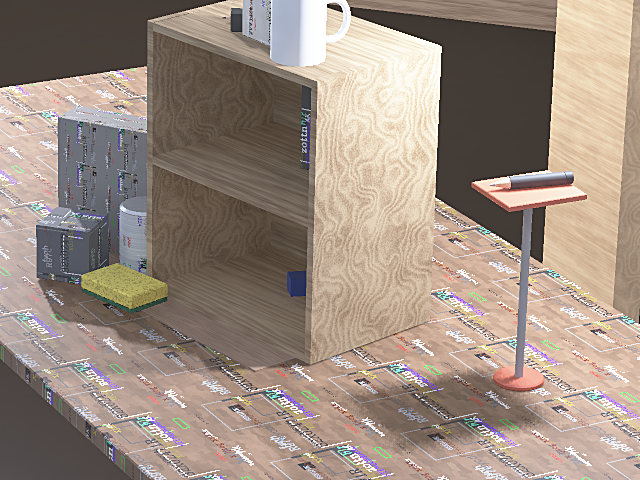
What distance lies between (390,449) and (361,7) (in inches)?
162.84

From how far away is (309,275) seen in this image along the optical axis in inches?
158.23

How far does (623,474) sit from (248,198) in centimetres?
67.4

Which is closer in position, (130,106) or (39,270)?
(39,270)

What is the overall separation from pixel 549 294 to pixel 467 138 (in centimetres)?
262.4

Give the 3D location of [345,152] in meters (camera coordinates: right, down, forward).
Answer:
(0.034, -0.118, 3.989)

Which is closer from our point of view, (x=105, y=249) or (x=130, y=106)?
(x=105, y=249)

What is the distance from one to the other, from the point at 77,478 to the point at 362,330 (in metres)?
1.239

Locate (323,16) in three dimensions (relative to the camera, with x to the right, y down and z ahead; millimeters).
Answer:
(5, -300, 3965)

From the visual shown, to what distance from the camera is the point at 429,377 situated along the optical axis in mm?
4039

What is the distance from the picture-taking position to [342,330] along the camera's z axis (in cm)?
409.0

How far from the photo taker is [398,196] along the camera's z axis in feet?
13.423

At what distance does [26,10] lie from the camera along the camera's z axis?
7.771 metres

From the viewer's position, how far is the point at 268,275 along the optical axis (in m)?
4.327

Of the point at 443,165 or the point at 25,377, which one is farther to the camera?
the point at 443,165

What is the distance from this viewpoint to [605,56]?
18.449 ft

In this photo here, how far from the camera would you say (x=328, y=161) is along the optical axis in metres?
3.971
